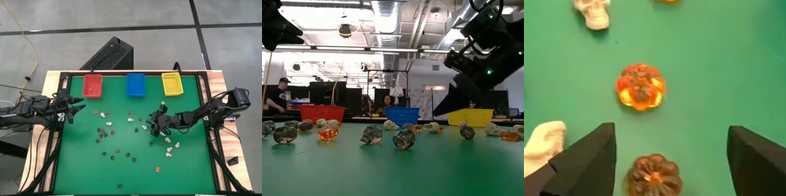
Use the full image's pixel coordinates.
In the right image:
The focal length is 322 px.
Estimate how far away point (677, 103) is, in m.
0.150
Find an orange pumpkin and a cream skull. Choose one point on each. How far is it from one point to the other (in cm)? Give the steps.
Orange pumpkin: at (655, 183), depth ≈ 12.4 cm
Cream skull: at (591, 0), depth ≈ 17.4 cm
Difference in the image plane ≈ 9.0 cm
Depth difference = 17.4 − 12.4 = 5.0 cm
Total distance = √(difference in the image plane² + depth difference²) = √(9.0² + 5.0²) = 10.3 cm
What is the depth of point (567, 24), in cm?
17.4
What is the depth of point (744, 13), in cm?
19.3
